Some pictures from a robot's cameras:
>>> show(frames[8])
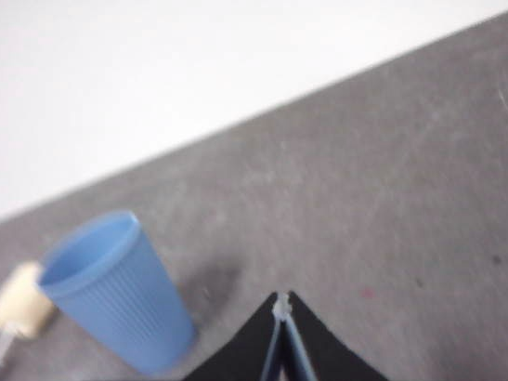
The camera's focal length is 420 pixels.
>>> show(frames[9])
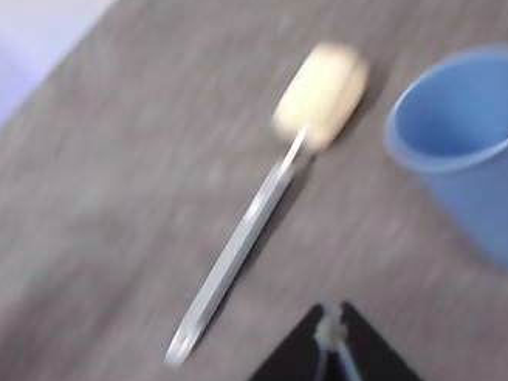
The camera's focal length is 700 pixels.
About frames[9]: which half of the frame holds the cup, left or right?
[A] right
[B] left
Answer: A
